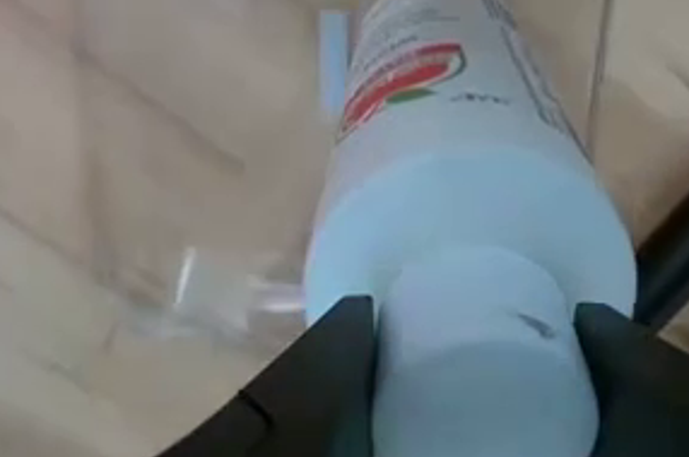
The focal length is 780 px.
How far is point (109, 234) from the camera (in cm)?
29.8
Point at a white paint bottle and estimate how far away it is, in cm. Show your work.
Pixel: (468, 224)
Endpoints: (308, 319), (595, 176)
Size in pixels = sqrt((595 - 308)**2 + (319 - 176)**2) = 321 px
Real size ~ 4.7 cm
Distance from the camera = focal length * real size / size in pixels = 780 * 4.7 / 321 = 11.4 cm
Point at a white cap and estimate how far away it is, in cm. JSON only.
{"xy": [485, 424], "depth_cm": 9.0}
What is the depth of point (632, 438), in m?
0.079
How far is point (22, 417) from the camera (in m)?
0.324
